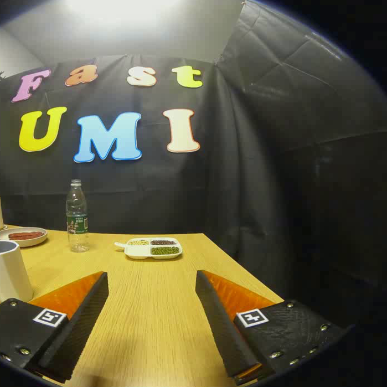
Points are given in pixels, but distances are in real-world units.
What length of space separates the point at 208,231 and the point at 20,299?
81.2 centimetres

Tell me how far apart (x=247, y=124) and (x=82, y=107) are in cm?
86.4

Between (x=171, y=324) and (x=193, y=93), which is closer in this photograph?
(x=171, y=324)

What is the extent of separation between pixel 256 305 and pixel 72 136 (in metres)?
0.99

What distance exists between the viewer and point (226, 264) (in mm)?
414

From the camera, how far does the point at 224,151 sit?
2.791ft

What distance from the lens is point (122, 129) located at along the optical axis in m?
0.80

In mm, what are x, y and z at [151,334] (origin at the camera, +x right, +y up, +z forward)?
(-38, -197, 152)

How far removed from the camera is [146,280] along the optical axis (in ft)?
1.01

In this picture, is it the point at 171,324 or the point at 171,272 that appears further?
the point at 171,272

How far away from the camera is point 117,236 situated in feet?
2.06

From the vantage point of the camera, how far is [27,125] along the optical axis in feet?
2.09

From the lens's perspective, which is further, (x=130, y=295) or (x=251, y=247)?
(x=251, y=247)

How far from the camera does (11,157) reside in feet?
1.98

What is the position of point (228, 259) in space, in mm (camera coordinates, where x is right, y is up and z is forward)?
(97, -197, 445)

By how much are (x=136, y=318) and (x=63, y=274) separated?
0.681 ft

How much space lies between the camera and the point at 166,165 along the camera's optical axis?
840 millimetres
